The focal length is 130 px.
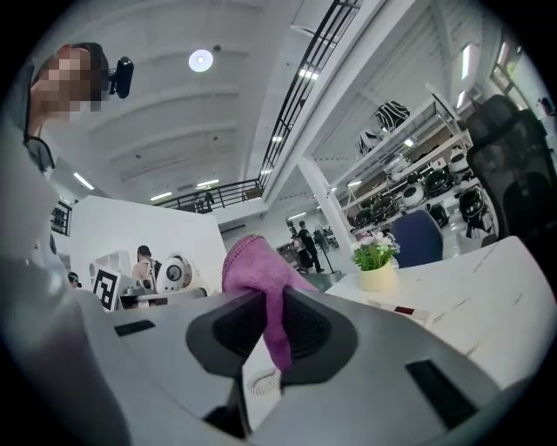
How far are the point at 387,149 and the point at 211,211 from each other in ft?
16.260

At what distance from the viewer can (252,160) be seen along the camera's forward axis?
23.851 ft

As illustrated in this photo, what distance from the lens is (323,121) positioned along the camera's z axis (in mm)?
1616

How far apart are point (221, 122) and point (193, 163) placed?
8.272 feet

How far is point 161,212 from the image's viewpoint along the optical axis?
207.5 centimetres

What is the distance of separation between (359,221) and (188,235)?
296.5 cm

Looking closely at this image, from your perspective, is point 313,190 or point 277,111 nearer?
point 313,190

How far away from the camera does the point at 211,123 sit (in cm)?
419.0

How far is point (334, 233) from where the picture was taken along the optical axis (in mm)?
2187

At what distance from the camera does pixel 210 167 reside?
20.997 ft

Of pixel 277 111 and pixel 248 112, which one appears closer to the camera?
pixel 248 112

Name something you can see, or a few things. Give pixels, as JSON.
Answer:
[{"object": "cloth", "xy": [257, 266]}]

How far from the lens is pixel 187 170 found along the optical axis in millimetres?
5768

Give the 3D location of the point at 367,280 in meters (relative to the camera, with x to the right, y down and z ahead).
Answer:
(0.310, 0.201, 0.374)

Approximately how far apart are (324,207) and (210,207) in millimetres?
3979

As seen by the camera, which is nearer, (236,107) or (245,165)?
(236,107)

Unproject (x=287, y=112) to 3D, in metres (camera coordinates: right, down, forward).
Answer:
(0.242, -2.375, 2.400)

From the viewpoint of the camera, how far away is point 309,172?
228.3cm
